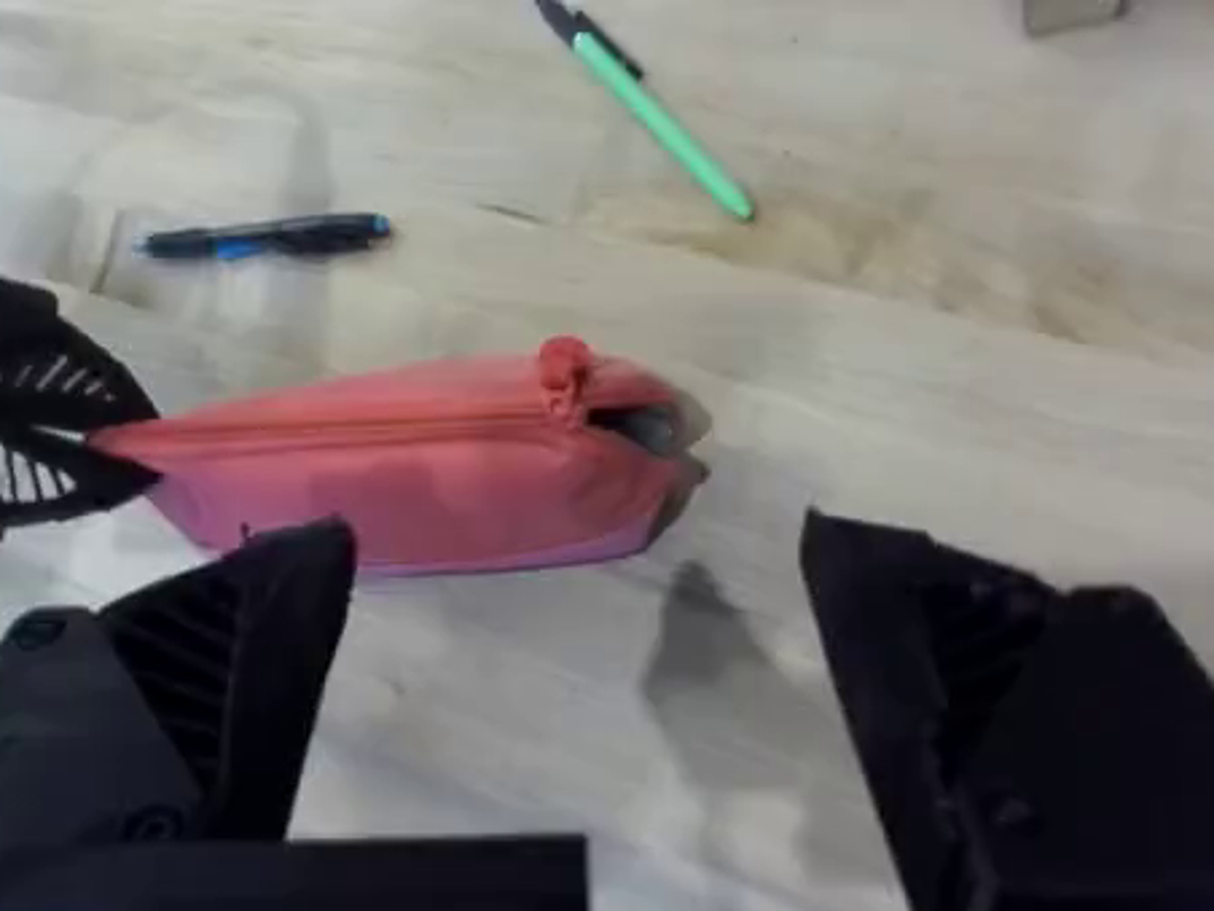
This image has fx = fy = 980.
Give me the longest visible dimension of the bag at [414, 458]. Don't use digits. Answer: two hundred nineteen millimetres
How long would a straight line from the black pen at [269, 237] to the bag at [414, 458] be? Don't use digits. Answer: one hundred eighty-nine millimetres
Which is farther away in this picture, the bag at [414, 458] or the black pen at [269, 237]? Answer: the black pen
